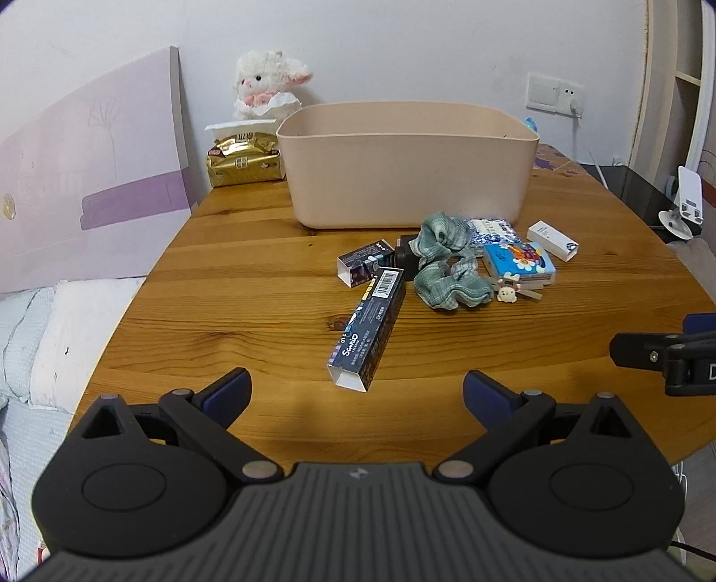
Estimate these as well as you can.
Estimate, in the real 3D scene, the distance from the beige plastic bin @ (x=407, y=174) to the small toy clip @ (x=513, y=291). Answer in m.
Looks like 0.154 meters.
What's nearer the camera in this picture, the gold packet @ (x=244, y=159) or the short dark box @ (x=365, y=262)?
I'd say the short dark box.
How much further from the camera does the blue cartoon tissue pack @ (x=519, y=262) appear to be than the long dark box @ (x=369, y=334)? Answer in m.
Roughly 0.057 meters farther from the camera.
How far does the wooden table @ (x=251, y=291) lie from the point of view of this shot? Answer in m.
It's roughly 0.317 meters from the lens.
